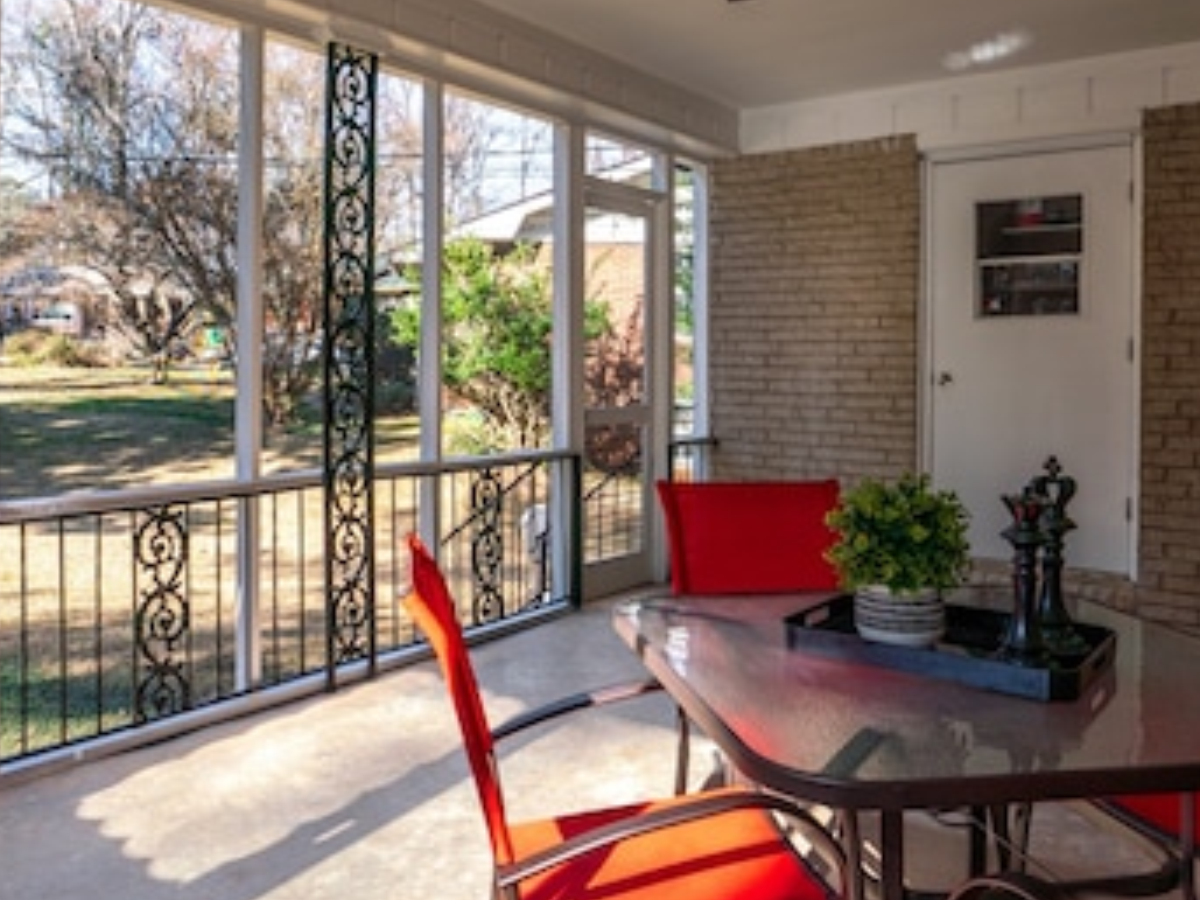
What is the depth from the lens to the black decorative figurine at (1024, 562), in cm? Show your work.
Edge pixels: (1023, 489), (1027, 659)
Actual size across the view ≈ 29.5 cm
Size in the image = √((1027 − 1023)² + (659 − 489)²) = 170 px
Focal length ≈ 1060 px
Depth = focal length × actual size ÷ size in the image = 1060 × 29.5 ÷ 170 = 183.9 cm
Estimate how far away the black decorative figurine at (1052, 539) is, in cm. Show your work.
Edge pixels: (1051, 454), (1053, 645)
Actual size across the view ≈ 33.6 cm
Size in the image = √((1053 − 1051)² + (645 − 454)²) = 191 px
Depth = focal length × actual size ÷ size in the image = 1060 × 33.6 ÷ 191 = 186.5 cm
